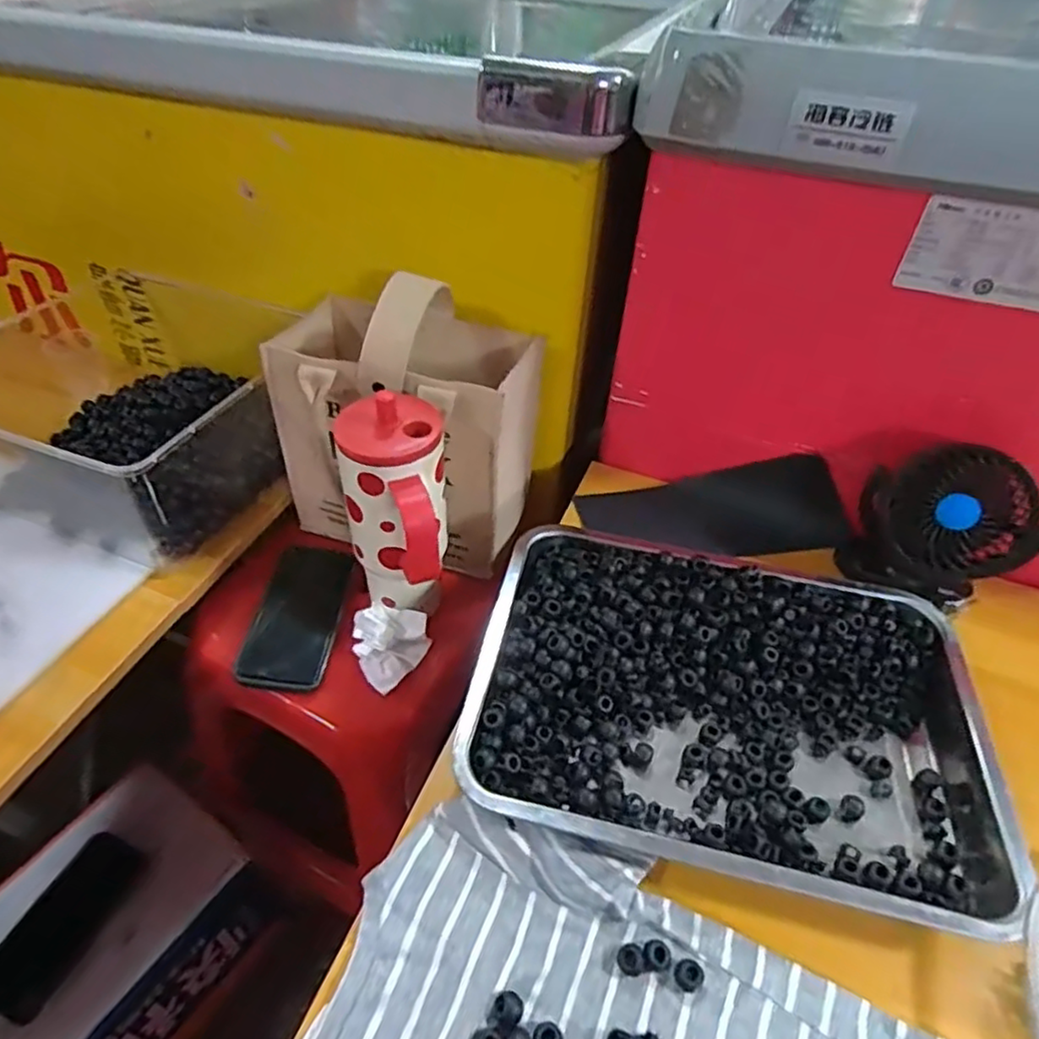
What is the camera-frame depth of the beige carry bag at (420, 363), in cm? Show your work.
Opposite edges: (447, 286), (449, 567)
Real size parallel to the image plane ~ 27.6 cm
Size in the image = sqrt((449 - 447)**2 + (567 - 286)**2) = 281 px
Focal length ~ 670 px
Distance = focal length * real size / size in the image = 670 * 27.6 / 281 = 65.8 cm
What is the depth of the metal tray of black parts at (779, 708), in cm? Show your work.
Opposite edges: (452, 737), (1036, 880)
Real size parallel to the image plane ~ 43.3 cm
Size in the image = sqrt((1036 - 452)**2 + (880 - 737)**2) = 601 px
Distance = focal length * real size / size in the image = 670 * 43.3 / 601 = 48.3 cm
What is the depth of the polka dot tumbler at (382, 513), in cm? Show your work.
Opposite edges: (390, 390), (396, 609)
Real size parallel to the image plane ~ 18.3 cm
Size in the image = sqrt((396 - 390)**2 + (609 - 390)**2) = 219 px
Distance = focal length * real size / size in the image = 670 * 18.3 / 219 = 56.0 cm
